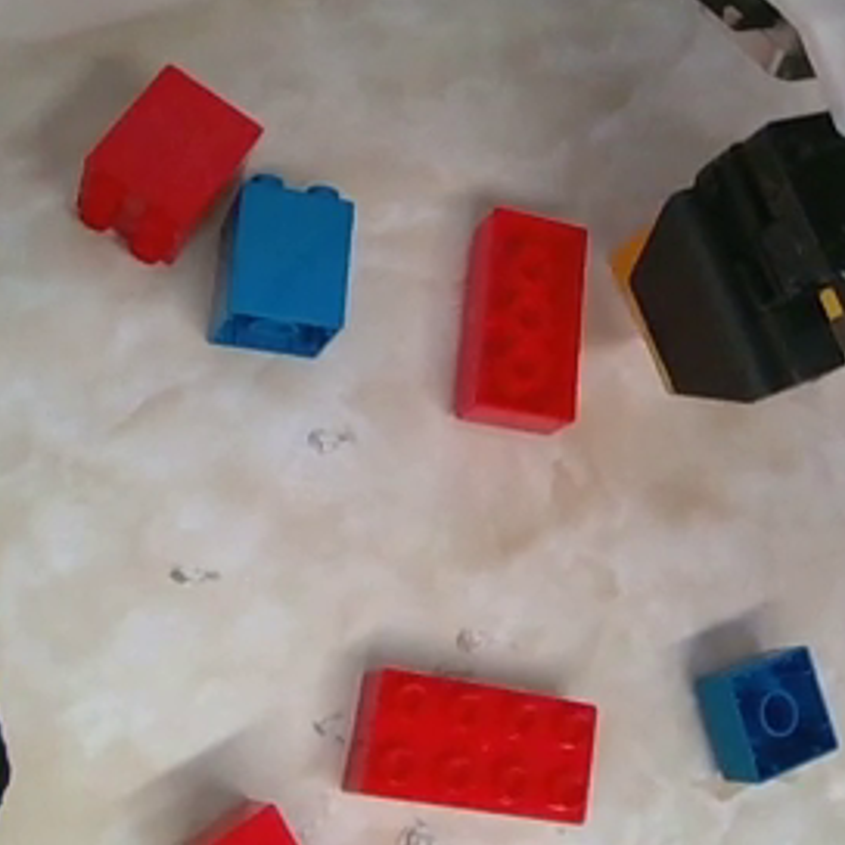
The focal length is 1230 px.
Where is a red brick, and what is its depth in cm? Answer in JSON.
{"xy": [520, 318], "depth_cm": 36.9}
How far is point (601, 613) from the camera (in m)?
0.37
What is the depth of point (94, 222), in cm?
33.6
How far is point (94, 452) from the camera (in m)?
0.32
